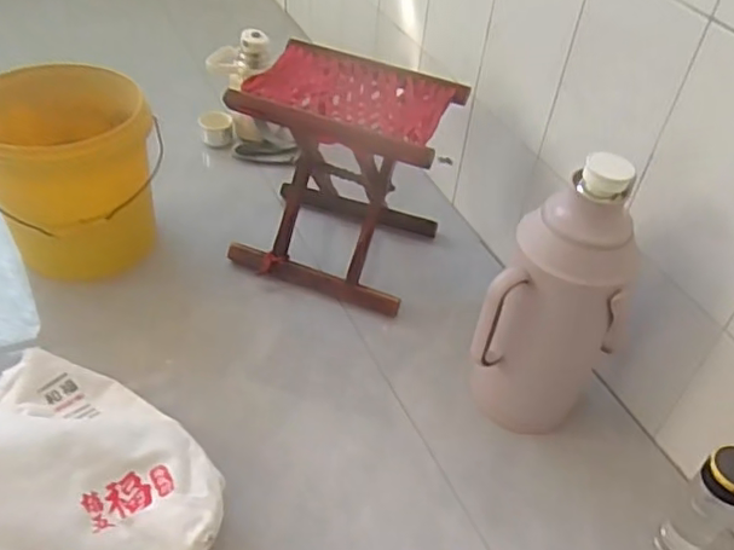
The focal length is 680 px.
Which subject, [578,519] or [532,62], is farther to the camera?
[532,62]

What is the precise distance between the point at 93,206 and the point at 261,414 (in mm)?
405

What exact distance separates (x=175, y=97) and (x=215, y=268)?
619mm

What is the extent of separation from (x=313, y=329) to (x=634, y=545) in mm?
566

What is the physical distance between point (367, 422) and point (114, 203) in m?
0.514

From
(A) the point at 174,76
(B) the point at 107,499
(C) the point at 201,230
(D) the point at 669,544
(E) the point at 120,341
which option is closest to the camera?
(B) the point at 107,499

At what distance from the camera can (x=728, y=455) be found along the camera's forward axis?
0.756 m

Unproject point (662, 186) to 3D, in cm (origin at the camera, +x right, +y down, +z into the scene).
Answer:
(37.6, -11.2, 86.4)

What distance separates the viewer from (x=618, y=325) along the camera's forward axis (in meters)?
0.862

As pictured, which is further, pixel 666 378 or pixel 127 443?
pixel 666 378

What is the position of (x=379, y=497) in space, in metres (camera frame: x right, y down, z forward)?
(0.016, 0.296, 0.882)

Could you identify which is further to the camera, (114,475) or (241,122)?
(241,122)

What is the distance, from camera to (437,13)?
51.26 inches

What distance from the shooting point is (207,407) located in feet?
3.215

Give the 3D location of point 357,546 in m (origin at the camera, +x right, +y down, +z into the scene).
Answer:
(-0.012, 0.343, 0.832)

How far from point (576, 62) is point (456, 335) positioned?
439mm

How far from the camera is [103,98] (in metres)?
1.213

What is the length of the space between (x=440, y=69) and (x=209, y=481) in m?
0.924

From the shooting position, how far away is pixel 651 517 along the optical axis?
2.894ft

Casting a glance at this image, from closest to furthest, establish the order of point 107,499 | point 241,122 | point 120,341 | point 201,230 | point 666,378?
point 107,499
point 666,378
point 120,341
point 201,230
point 241,122

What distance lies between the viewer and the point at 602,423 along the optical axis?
1.019m

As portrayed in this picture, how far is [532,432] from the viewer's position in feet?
3.239

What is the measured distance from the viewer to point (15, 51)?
1.689m
